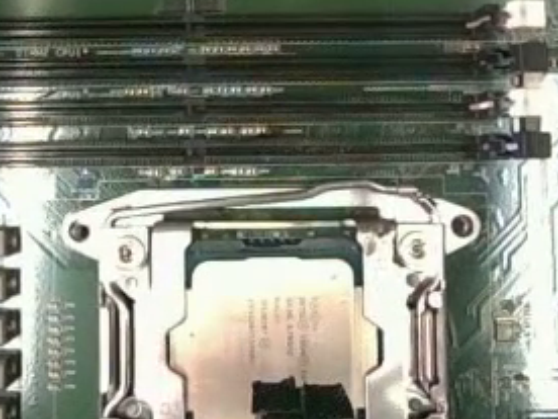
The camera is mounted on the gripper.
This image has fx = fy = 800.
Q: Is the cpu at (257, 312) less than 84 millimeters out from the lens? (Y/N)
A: N
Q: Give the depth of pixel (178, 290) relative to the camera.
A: The z-distance from the camera to pixel (178, 290) is 196 millimeters.
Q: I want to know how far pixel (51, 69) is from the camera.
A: The range from the camera to pixel (51, 69) is 197 millimeters.
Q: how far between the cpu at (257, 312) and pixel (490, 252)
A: Measured point to point, the cpu at (257, 312) and pixel (490, 252) are 61 millimeters apart.
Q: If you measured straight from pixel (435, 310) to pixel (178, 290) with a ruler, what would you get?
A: From pixel (435, 310) to pixel (178, 290) it is 63 millimeters.
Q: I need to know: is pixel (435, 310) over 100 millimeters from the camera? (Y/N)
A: Y
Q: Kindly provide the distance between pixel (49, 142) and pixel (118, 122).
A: The segment joining pixel (49, 142) and pixel (118, 122) has a length of 18 millimeters.
